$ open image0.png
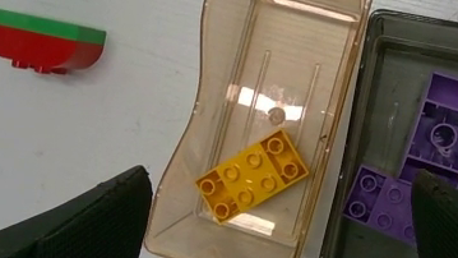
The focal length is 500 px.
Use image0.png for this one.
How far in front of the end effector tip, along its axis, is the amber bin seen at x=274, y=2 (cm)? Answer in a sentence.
Along the tool axis, the amber bin seen at x=274, y=2 sits beyond the tool tip by 17.1cm.
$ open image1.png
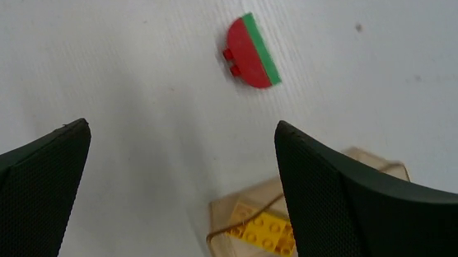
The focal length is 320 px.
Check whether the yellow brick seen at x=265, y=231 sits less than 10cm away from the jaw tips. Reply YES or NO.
NO.
